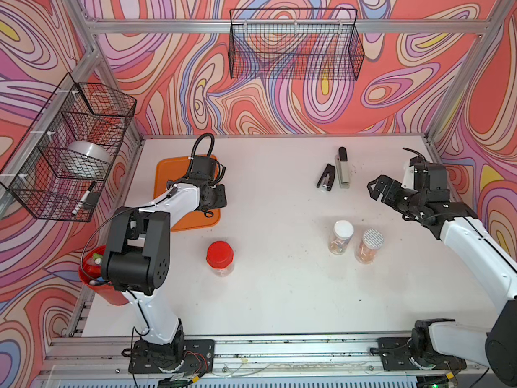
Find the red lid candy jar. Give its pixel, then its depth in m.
(219, 253), 0.822 m
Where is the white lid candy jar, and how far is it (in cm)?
(344, 229), 84.3 cm
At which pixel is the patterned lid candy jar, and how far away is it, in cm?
(372, 239), 82.1 cm
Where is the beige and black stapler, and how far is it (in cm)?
(341, 159), 109.2 cm
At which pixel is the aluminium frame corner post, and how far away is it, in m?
(466, 69), 1.018 m
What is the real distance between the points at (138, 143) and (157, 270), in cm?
85.6
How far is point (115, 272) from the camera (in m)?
0.49
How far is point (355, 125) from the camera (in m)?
1.24
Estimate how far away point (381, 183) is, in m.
0.78
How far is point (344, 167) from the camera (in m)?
1.08
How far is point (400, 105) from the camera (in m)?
1.17
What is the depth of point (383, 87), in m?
1.11
